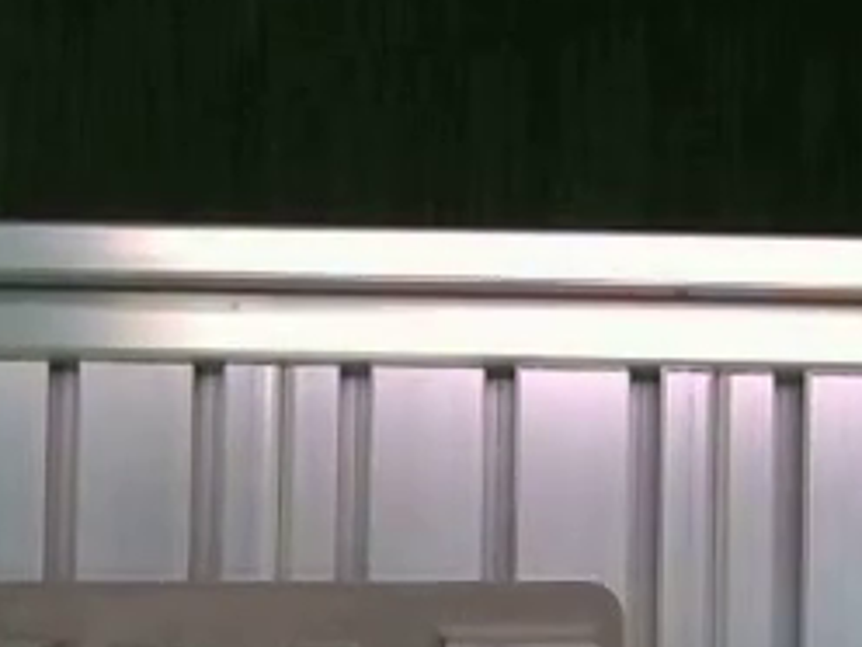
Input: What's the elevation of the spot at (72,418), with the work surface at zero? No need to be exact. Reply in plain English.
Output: It's 0mm up.
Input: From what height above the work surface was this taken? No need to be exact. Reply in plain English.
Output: It's 375mm up.
